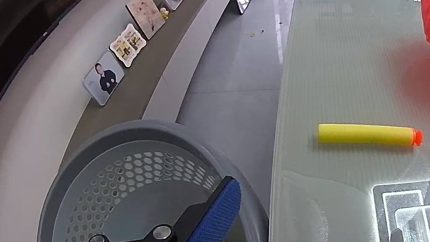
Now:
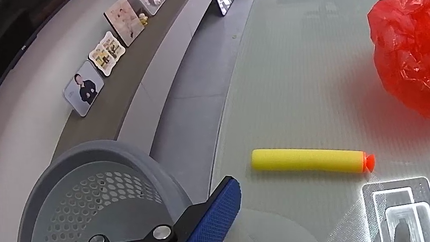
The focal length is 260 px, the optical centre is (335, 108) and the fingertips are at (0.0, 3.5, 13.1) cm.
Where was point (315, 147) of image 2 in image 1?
[369, 125]
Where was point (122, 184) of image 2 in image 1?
[150, 166]
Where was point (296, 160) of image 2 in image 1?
[356, 133]
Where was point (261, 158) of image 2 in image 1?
[326, 131]
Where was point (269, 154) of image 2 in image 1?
[332, 128]
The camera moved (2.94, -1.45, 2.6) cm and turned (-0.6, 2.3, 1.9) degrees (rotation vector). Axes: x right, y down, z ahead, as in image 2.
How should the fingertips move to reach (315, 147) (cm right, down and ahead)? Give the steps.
In image 1: (369, 125)
Lens distortion: small
With the camera's turn undone = (369, 125) rotated by (0.6, -2.3, -1.9) degrees = (359, 121)
Parallax in x = 359 - 315 = 44 px
Pixels from centre = 359 - 335 = 24 px
Depth = (focal length × move right - pixels from centre × move ahead) / parallax = (260 × 2.94 - 24 × 2.6) / 44 = (764.4 - 62.4) / 44 = 702 / 44 = 16.0 cm
Right of the camera = (x - centre x) × depth / focal length = (315 - 335) × 16.0 / 260 = -1.2 cm
Down from the camera = (y - centre y) × depth / focal length = (147 - 108) × 16.0 / 260 = 2.4 cm
Offset = (right, down, depth) - fingertips = (-1.2, 2.4, 16.0) - (0.0, 3.5, 13.1) = (-1.2, -1.1, 2.9) cm
Between the fingers? no
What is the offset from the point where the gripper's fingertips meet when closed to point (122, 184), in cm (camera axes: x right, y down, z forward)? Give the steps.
In image 1: (150, 166)
Lens distortion: too large to triangulate
Depth ≈ 19.3 cm
Right of the camera ≈ -22.3 cm
Down from the camera ≈ 7.9 cm
Offset = (right, down, depth) - fingertips = (-22.3, 7.9, 19.3) - (0.0, 3.5, 13.1) = (-22.3, 4.4, 6.2) cm
Between the fingers? no
